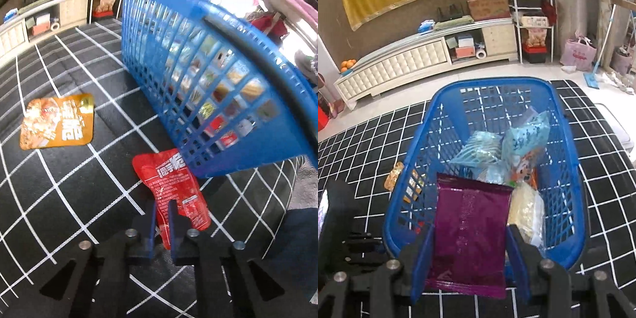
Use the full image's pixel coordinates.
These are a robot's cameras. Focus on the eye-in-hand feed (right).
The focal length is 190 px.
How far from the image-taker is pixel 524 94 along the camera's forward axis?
0.28 meters

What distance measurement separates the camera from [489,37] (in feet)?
4.41

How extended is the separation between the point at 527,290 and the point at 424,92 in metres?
1.57

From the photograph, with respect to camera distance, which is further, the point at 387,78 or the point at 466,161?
the point at 387,78

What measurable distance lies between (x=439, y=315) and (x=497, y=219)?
0.20m

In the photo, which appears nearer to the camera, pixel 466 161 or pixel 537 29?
pixel 466 161

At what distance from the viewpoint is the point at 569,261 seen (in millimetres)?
108

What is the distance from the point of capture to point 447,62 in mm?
1475

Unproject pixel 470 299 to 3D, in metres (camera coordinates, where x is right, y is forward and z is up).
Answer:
(-0.007, 0.199, -0.187)

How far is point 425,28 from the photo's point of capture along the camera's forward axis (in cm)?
124.6

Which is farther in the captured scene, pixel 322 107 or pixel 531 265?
pixel 322 107

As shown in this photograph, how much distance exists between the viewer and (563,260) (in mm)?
112

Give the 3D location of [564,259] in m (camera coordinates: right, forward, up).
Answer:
(0.066, 0.112, -0.072)

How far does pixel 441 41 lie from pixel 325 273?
1639mm

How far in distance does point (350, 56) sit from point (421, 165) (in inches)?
85.43

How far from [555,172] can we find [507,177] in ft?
0.23

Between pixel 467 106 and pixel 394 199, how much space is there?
0.666ft

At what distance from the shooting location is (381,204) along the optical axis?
1.049 ft

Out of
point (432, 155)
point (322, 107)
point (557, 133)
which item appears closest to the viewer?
point (557, 133)

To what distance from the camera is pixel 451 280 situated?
106 millimetres

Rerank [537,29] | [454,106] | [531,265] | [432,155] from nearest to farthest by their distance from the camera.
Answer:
[531,265], [432,155], [454,106], [537,29]

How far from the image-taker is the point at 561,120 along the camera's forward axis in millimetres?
194

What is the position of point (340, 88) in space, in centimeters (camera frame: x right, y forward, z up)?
(-133.8, 140.4, 76.5)
